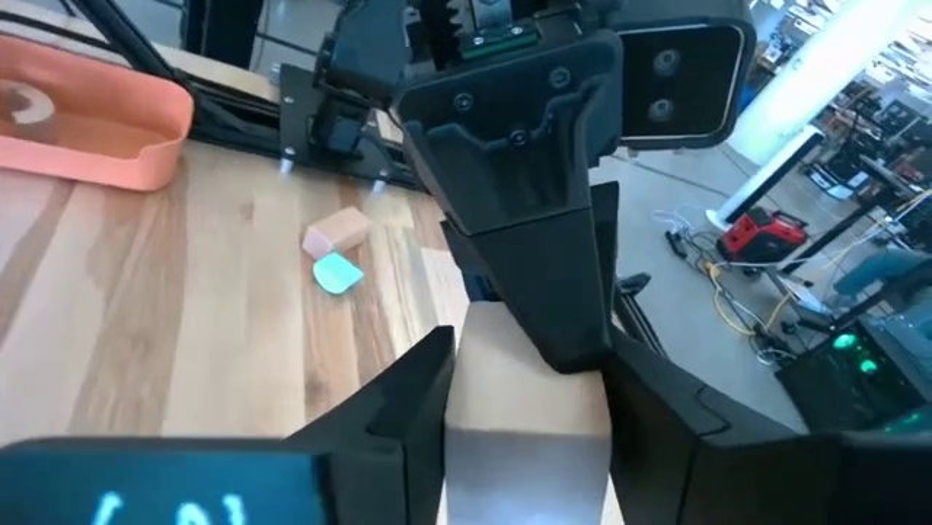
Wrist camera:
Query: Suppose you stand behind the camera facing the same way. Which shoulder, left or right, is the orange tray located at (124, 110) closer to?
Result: Left.
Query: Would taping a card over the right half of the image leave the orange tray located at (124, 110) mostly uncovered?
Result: Yes.
